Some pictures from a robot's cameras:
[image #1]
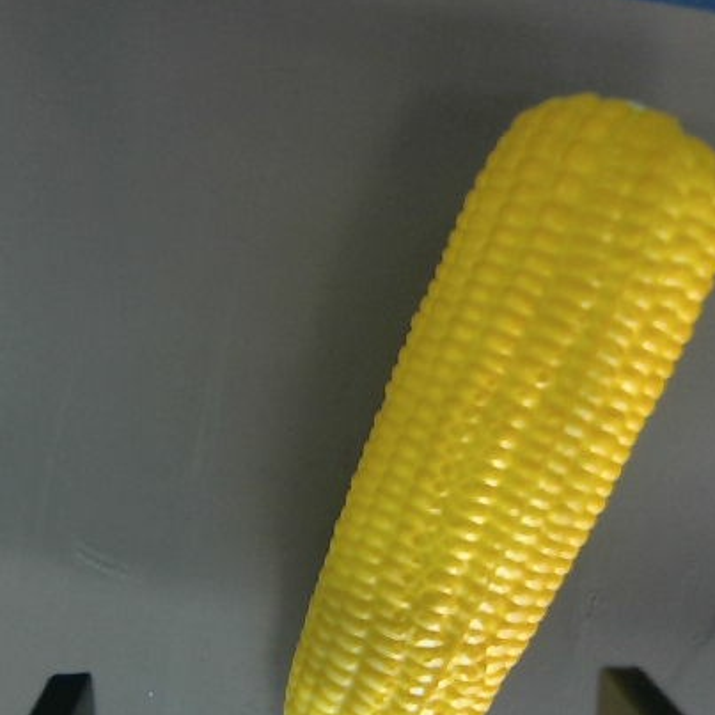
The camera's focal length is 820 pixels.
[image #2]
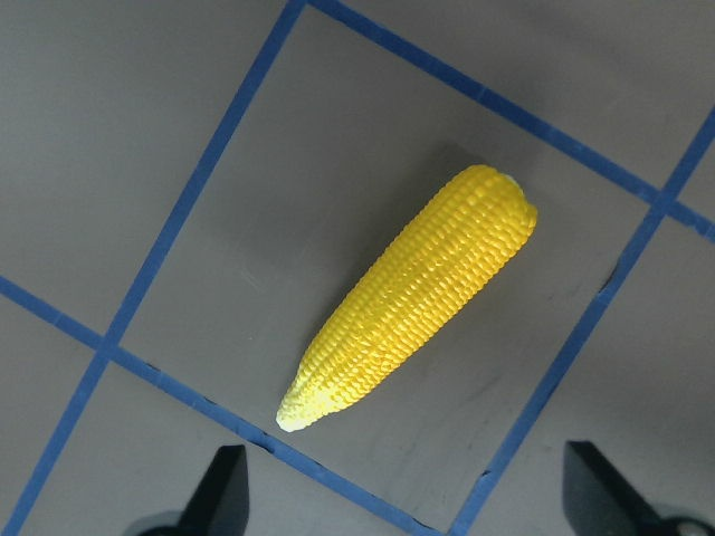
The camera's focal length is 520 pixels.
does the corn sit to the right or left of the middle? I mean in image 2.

Right.

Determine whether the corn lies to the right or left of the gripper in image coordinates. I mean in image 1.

Right.

